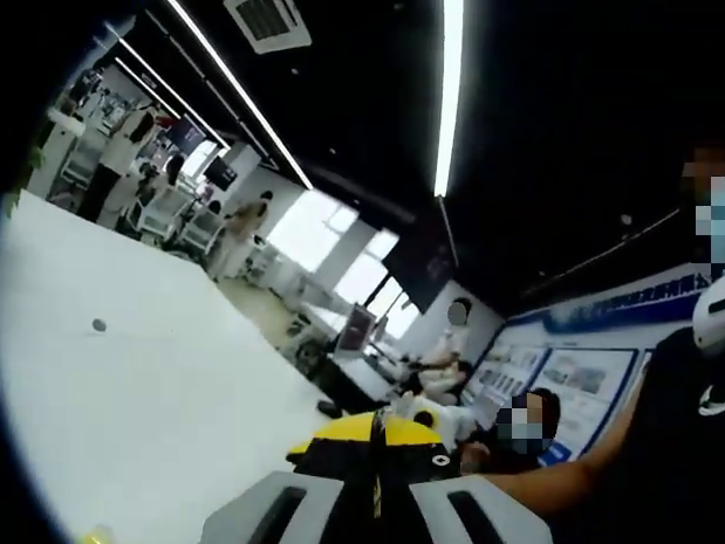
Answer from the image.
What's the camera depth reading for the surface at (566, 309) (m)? 2.16
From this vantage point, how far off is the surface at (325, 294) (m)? 4.74
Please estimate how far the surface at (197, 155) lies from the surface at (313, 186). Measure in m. 3.44
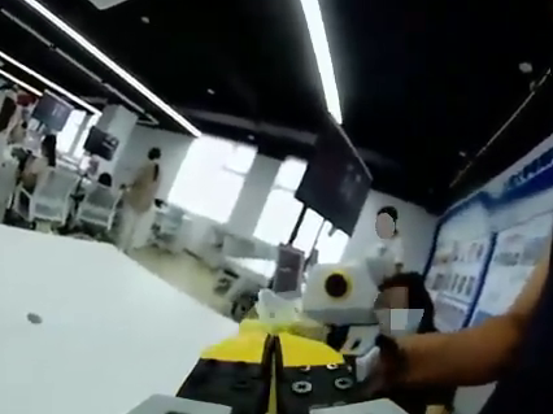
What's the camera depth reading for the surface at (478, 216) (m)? 2.59
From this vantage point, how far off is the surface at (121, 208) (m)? 3.42
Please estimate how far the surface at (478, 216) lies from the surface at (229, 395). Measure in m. 3.47
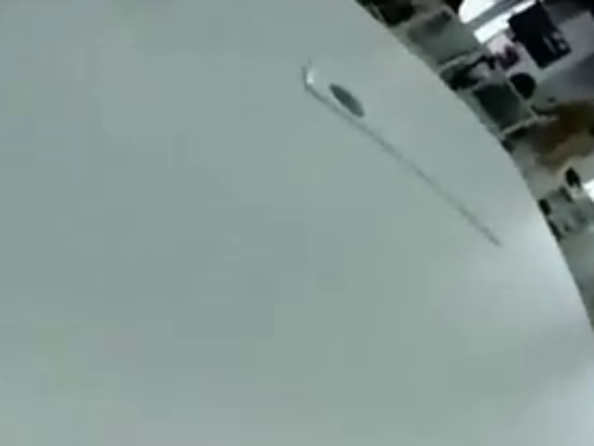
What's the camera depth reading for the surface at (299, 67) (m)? 0.37
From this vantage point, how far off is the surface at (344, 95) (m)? 0.41
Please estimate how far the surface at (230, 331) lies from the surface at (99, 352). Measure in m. 0.05
